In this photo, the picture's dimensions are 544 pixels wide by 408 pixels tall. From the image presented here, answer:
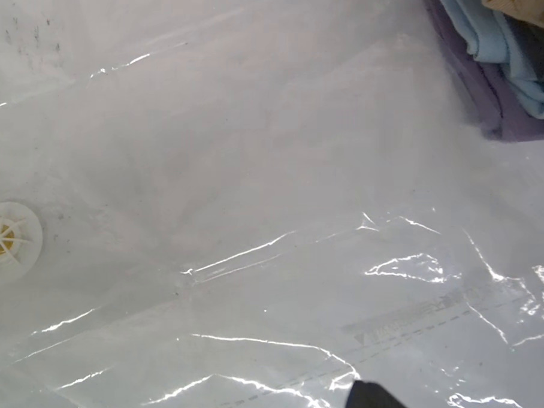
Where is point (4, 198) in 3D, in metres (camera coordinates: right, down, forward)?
(-0.193, -0.003, 0.254)

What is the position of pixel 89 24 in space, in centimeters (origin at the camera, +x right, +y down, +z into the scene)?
(-15.4, -14.5, 31.1)

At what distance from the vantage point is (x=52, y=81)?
288 mm

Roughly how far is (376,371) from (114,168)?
21.2 cm

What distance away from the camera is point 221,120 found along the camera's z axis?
0.309m

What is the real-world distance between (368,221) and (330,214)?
0.085ft

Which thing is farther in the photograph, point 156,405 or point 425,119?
point 425,119

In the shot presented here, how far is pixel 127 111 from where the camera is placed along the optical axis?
295mm

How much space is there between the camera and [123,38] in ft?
1.027

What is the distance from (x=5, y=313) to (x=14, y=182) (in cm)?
8.8

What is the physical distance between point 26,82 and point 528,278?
0.382 m

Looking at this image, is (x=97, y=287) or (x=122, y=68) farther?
(x=122, y=68)

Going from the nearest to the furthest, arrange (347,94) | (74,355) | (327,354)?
(74,355), (327,354), (347,94)

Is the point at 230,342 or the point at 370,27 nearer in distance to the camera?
the point at 230,342

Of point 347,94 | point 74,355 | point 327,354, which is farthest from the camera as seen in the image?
point 347,94

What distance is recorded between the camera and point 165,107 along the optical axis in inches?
11.91

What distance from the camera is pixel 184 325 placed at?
26.2 centimetres

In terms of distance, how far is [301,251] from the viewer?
0.963 feet

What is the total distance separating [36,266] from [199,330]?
0.118 metres

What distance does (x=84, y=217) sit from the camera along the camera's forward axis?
0.264 meters

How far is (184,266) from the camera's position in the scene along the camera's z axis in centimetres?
27.2

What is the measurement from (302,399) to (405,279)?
0.101 m

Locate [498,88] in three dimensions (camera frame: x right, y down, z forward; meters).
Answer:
(0.157, -0.081, 0.349)
